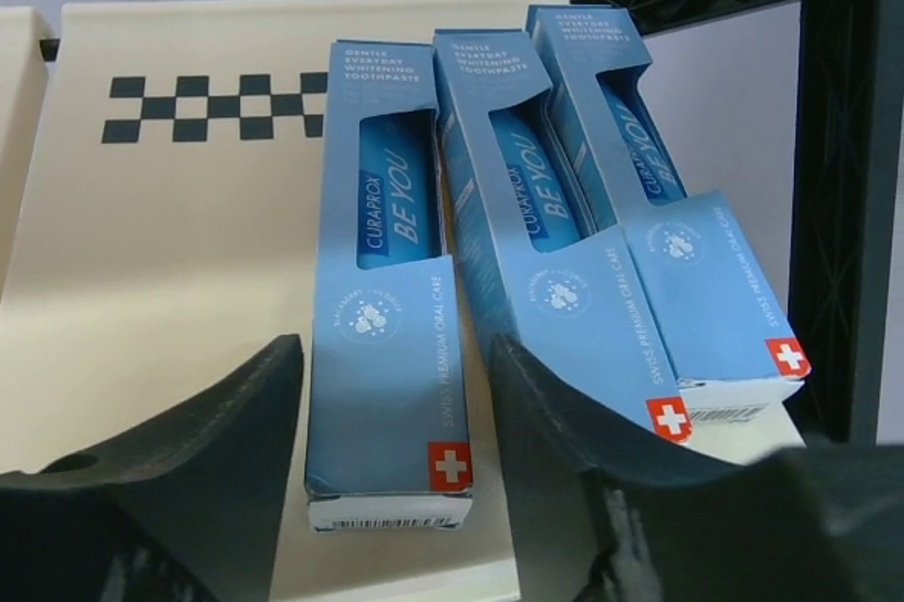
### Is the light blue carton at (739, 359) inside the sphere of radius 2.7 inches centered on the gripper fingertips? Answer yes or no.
No

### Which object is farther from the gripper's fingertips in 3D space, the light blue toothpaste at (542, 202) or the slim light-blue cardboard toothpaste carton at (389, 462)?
The light blue toothpaste

